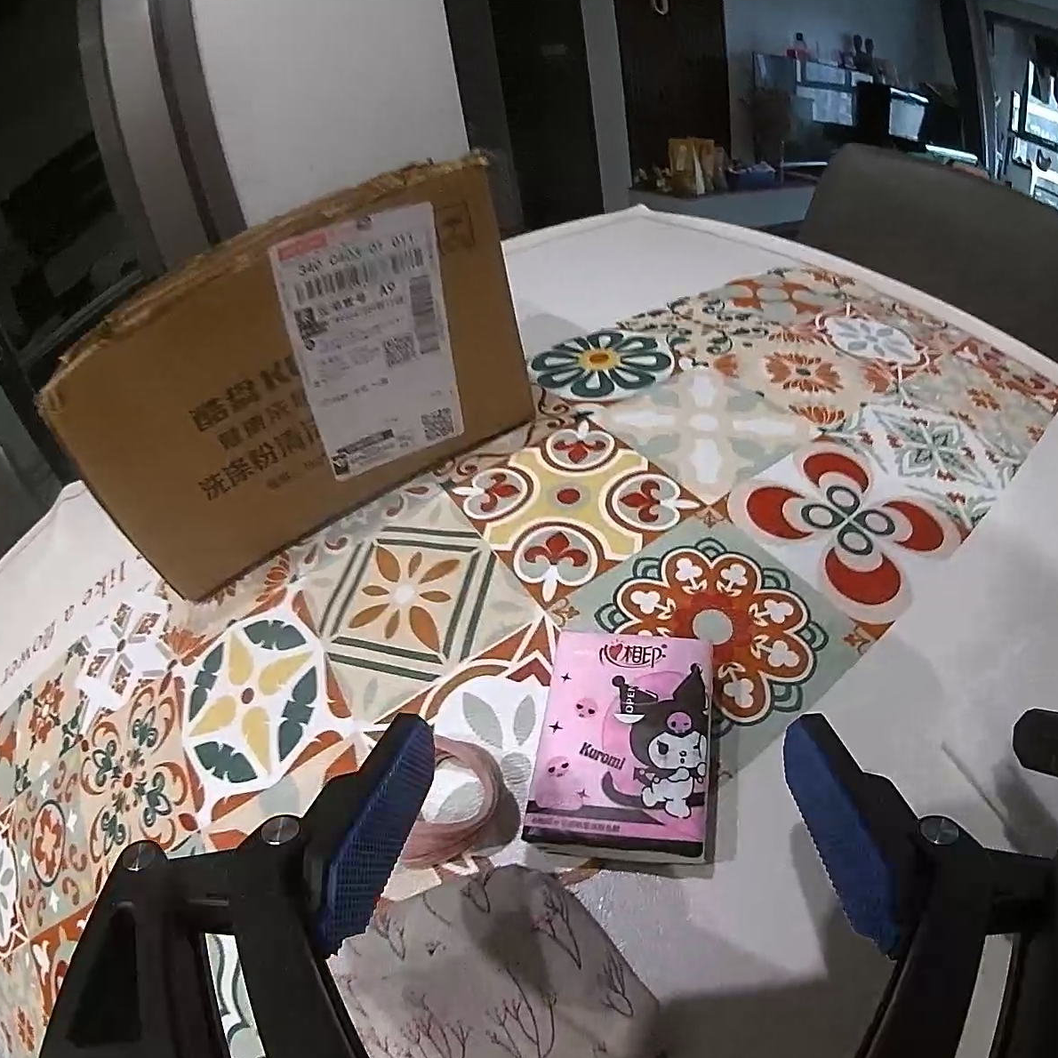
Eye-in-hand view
### How wide should I open the fingers to get around the pink tissue pack located at [629, 756]? Reply in plain English.
The estimated width of the pink tissue pack located at [629, 756] is 5.0 centimetres.

### Tell me: the pink tissue pack located at [629, 756] or the cardboard box located at [296, 373], which is nearer the camera? Reply in plain English.
For the pink tissue pack located at [629, 756] versus the cardboard box located at [296, 373], closer to the camera is the pink tissue pack.

### Compute the depth of the grey floral pouch located at [483, 996] in camera coordinates. Reply in plain English.
The depth of the grey floral pouch located at [483, 996] is 11.4 centimetres.

